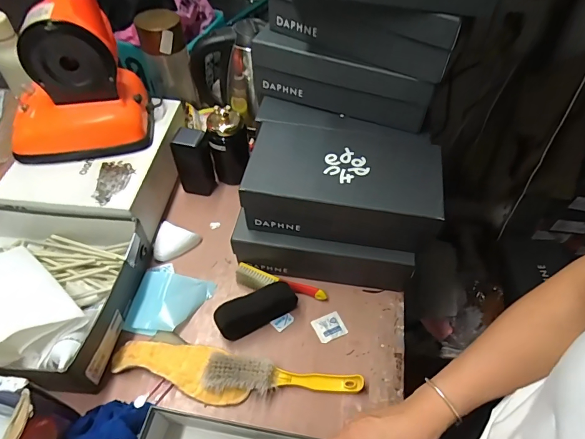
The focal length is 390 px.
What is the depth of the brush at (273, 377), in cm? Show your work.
Opposite edges: (202, 375), (363, 376)
Actual size across the view: about 23.7 cm
Size in the image = sqrt((363 - 202)^2 + (376 - 375)^2) = 161 px
Distance from the camera = focal length * actual size / size in the image = 390 * 23.7 / 161 = 57.4 cm
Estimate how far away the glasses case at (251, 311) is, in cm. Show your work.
Opposite edges: (217, 328), (293, 290)
Actual size across the view: about 13.6 cm
Size in the image = sqrt((293 - 217)^2 + (328 - 290)^2) = 85 px
Distance from the camera = focal length * actual size / size in the image = 390 * 13.6 / 85 = 62.4 cm
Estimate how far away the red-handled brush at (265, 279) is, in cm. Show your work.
Opposite edges: (236, 271), (325, 301)
Actual size across the view: about 16.1 cm
Size in the image = sqrt((325 - 236)^2 + (301 - 271)^2) = 94 px
Distance from the camera = focal length * actual size / size in the image = 390 * 16.1 / 94 = 66.8 cm
